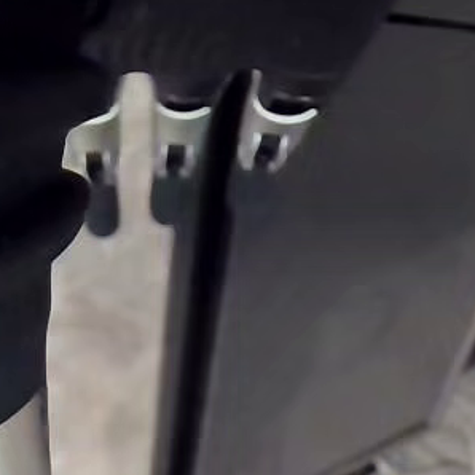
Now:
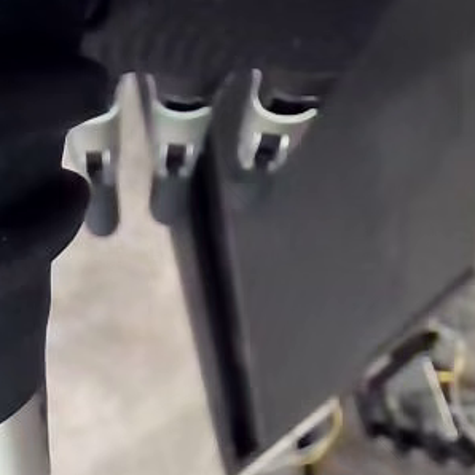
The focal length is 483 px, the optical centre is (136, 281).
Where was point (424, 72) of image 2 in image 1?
[431, 237]
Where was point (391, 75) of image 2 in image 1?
[402, 232]
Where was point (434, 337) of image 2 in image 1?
[372, 469]
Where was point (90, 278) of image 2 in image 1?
[80, 337]
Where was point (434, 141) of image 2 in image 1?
[423, 298]
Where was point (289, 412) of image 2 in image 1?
out of view
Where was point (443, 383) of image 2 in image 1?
out of view
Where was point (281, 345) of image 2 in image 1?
[233, 445]
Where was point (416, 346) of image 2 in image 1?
out of view
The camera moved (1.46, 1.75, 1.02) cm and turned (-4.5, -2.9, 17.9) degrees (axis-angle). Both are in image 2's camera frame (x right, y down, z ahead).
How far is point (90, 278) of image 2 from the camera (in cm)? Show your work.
Match in image 1: (80, 337)
Lens distortion: small
Without the rotation = (80, 337) rotated by (4.5, 2.9, -17.9) degrees = (118, 310)
Parallax in y = 310 - 278 = 32 px
Pixels from centre = 310 - 281 = 29 px
Depth = (focal length × move down - pixels from centre × move ahead) / parallax = (483 × 1.75 - 29 × 1.02) / 32 = (845.25 - 29.58) / 32 = 815.67 / 32 = 25.5 cm
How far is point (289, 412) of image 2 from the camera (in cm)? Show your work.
Match in image 1: out of view, so can't triangulate
Depth by eye ≈ 40.2 cm
